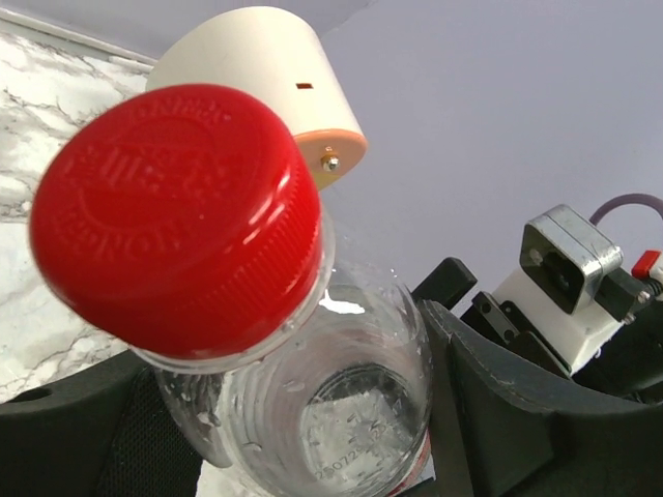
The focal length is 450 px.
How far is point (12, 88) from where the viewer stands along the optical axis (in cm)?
48.2

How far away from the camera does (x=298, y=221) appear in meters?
0.064

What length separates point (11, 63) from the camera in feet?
1.623

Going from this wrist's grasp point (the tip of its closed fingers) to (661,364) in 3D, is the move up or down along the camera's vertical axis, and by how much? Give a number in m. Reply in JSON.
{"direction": "down", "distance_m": 0.046}

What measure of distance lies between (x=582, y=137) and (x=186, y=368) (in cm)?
75.0

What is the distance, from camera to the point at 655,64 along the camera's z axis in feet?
2.042

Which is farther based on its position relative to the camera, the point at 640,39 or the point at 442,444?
the point at 640,39

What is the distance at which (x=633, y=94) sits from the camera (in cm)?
63.8

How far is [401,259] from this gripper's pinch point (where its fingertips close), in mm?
685

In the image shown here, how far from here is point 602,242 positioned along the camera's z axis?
20.8cm

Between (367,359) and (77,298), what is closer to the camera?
(77,298)

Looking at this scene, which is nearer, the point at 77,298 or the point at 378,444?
the point at 77,298

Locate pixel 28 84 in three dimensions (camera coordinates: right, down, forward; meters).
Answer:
(-0.333, -0.180, 0.500)

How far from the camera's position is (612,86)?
64.8 cm

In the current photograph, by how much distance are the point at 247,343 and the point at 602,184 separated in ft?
2.434

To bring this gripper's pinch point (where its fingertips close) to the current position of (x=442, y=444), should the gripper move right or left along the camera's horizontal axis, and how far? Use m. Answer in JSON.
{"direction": "right", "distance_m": 0.031}

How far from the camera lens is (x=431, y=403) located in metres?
0.112

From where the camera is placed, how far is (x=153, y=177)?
0.063 metres

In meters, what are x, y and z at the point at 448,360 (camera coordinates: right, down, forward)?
(0.027, 0.026, 0.104)

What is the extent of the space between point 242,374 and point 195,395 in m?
0.011

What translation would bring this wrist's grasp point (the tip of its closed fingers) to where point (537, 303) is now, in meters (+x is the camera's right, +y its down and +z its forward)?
(0.115, 0.010, 0.090)

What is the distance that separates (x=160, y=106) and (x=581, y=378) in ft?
0.916

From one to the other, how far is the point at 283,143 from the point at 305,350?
4.4cm

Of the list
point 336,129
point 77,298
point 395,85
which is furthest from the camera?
point 395,85

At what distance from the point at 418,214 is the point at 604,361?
559 mm

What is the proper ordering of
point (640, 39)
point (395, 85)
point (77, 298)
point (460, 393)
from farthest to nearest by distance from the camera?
point (395, 85)
point (640, 39)
point (460, 393)
point (77, 298)

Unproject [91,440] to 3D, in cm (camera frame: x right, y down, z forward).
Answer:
(-3.7, 2.9, 6.9)
